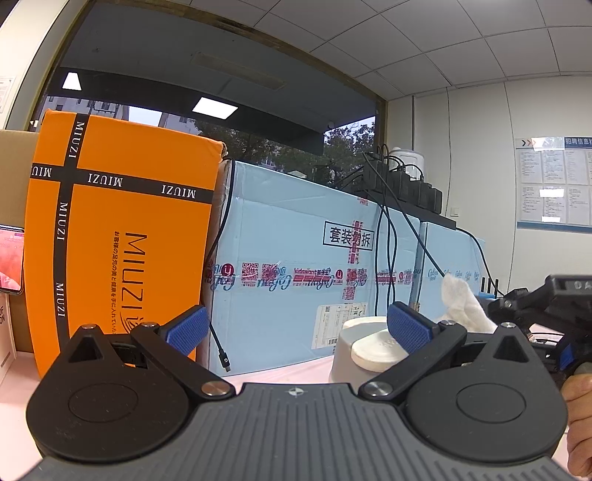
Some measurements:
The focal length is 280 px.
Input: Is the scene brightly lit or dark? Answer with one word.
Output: Bright
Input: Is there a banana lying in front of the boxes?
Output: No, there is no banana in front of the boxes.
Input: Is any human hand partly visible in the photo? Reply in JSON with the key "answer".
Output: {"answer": "yes"}
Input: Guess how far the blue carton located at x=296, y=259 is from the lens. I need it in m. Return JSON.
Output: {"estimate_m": 0.410}
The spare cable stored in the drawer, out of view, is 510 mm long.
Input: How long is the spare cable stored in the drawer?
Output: The spare cable is 510 mm long.
